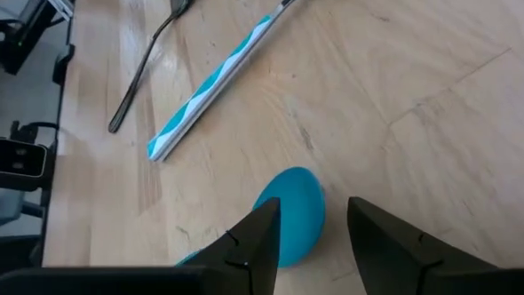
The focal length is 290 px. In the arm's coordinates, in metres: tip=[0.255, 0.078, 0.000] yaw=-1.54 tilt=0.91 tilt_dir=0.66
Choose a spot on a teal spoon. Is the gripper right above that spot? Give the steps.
Teal spoon: at (291, 218)
Where the gripper would land: (313, 206)
Offset right in the picture ≈ -0.010 m
Offset up in the picture ≈ -0.003 m
Picture right, in the arm's axes = (cos(yaw), sin(yaw)) = (cos(-1.54), sin(-1.54)) = (0.031, -1.000)
Picture up, in the arm's axes = (-sin(yaw), cos(yaw)) = (1.000, 0.031)
Move = offset right × picture right + offset up × picture up = -0.010 × (0.031, -1.000) + (-0.003) × (1.000, 0.031) = (-0.003, 0.010) m
Goal = tip + move = (0.255, 0.078) + (-0.003, 0.010) = (0.252, 0.088) m
Length of the move = √((-0.003)² + 0.010²) = 0.010 m
Lined up (within 0.02 m)? 0.010 < 0.02, so yes
